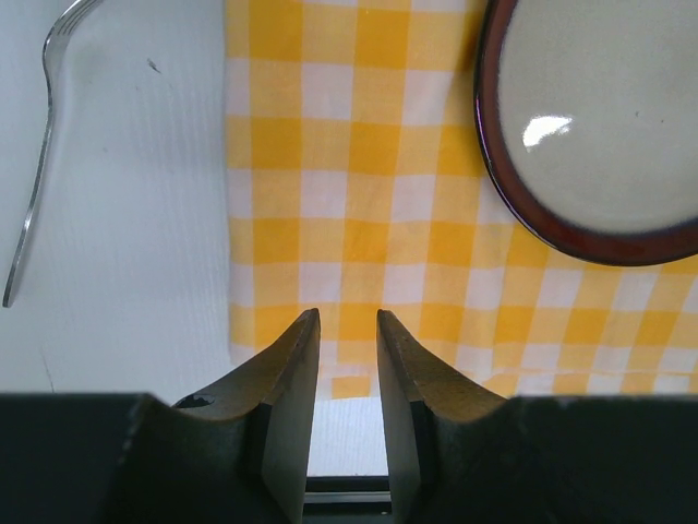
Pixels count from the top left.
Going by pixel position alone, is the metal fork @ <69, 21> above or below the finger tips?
above

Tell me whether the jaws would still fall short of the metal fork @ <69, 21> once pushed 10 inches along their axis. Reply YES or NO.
NO

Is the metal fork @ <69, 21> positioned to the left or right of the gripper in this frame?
left

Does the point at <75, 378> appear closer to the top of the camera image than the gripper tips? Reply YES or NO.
NO

